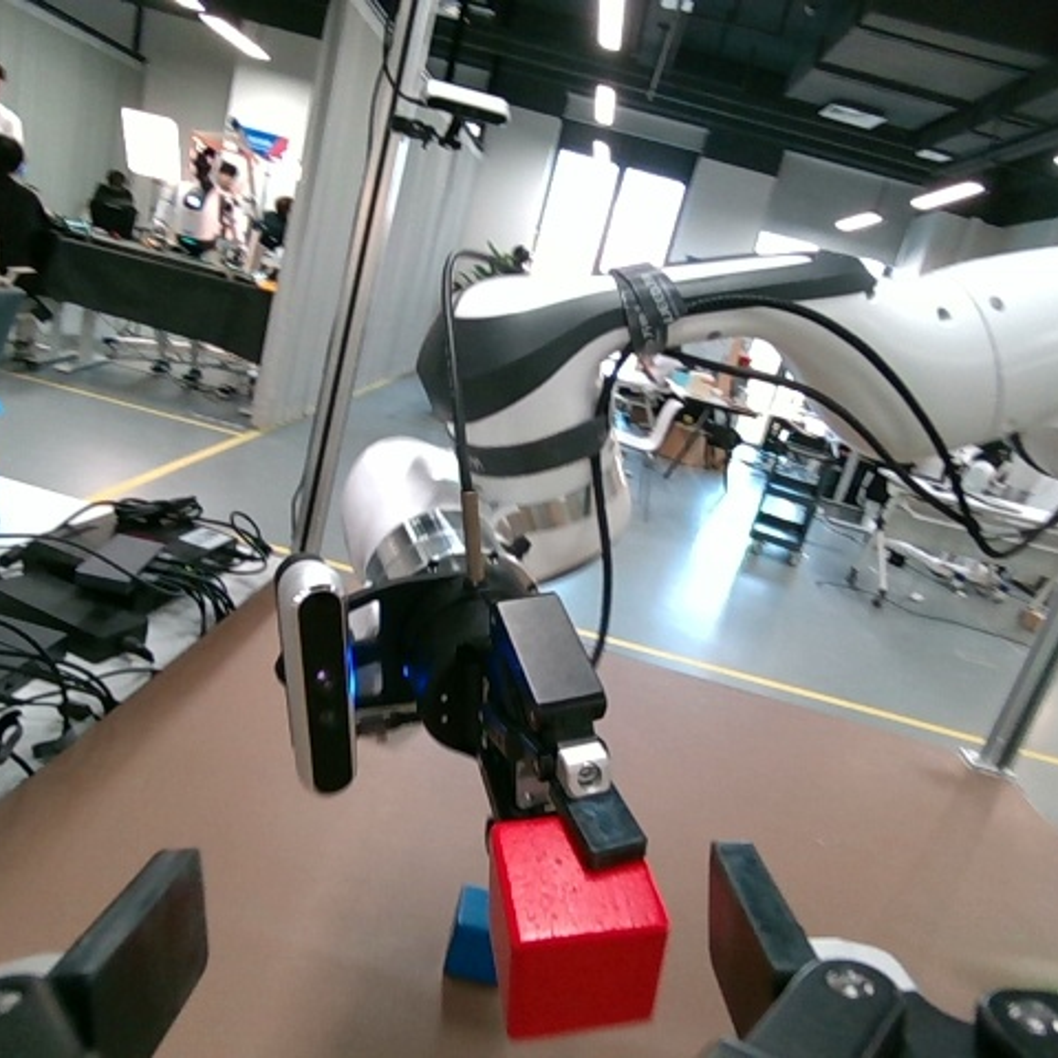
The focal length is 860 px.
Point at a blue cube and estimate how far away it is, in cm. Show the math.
Location: (470, 937)
Opposite edges: (470, 884), (470, 981)
Span in pixels = 981 - 884 = 97 px
Physical span ≈ 7.3 cm
Depth = focal length · physical span / span in pixels = 860 · 7.3 / 97 = 64.7 cm
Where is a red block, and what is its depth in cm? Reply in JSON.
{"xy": [574, 948], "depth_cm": 31.5}
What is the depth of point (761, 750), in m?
1.231
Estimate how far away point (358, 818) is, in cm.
84.8
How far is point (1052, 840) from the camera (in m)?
1.188
